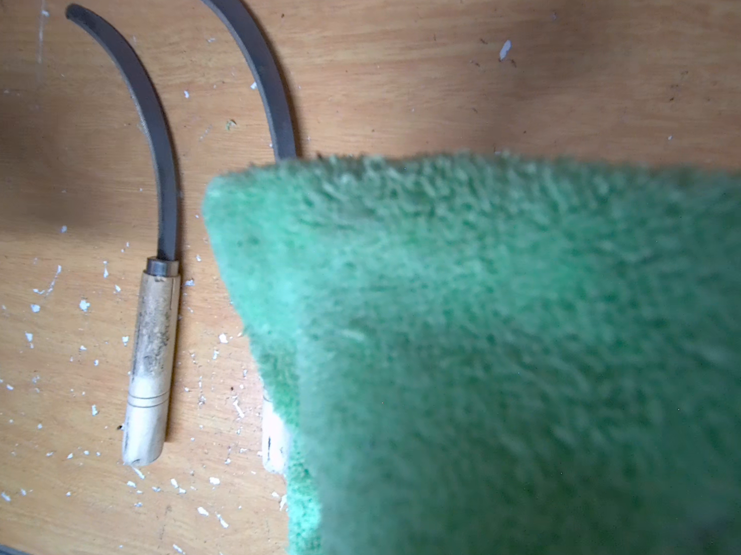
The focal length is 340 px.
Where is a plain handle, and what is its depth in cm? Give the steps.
Location: (152, 363)
Endpoints: (140, 465), (162, 276)
Apparent size = √((162 - 140)² + (465 - 276)²) = 190 px
Real size ≈ 12.7 cm
Depth = focal length × real size / apparent size = 340 × 12.7 / 190 = 22.7 cm
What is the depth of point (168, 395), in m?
0.239
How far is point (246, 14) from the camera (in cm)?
18.8
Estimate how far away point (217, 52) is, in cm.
19.8
